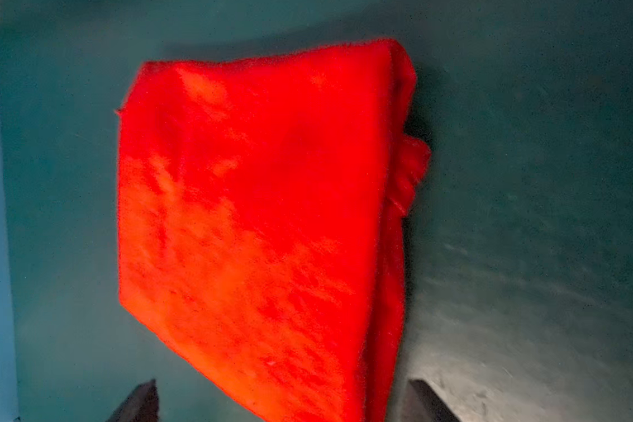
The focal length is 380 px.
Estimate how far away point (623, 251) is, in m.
0.135
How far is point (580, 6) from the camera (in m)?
0.137
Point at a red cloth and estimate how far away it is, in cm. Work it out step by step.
Position in the image: (272, 167)
Opposite edges: (263, 419), (277, 56)
Apparent size = sqrt((277 - 263)^2 + (419 - 56)^2) = 363 px
Physical size: about 18.9 cm
Distance = focal length * physical size / apparent size = 380 * 18.9 / 363 = 19.8 cm
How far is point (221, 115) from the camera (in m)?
0.230
